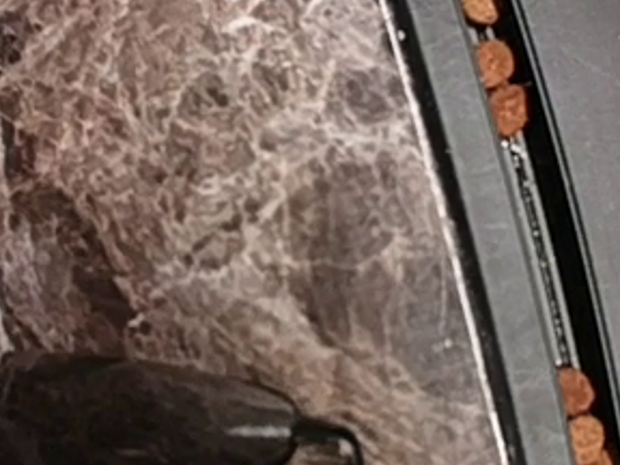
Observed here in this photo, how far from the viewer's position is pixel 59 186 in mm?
116

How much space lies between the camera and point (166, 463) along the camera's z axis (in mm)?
114

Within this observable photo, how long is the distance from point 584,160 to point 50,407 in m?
0.096

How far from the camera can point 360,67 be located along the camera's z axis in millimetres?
114

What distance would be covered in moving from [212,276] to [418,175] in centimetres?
3.6

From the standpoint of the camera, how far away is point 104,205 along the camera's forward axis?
11.5 cm

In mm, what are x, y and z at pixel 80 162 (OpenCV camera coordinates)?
(-37, -11, 116)

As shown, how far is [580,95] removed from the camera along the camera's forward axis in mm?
113

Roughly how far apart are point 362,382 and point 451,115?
44 millimetres

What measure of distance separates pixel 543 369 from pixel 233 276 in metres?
0.052

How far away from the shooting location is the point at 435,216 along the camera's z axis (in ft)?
0.373

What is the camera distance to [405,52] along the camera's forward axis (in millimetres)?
114

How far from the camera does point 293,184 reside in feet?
0.376

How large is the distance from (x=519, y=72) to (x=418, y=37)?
0.017 m

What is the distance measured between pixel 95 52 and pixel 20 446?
0.067 metres

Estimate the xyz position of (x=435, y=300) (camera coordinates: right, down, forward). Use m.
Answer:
(0.020, 0.011, 0.114)

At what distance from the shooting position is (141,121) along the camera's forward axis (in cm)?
11.5

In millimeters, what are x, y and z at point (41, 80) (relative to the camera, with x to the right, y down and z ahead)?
(-44, -25, 116)
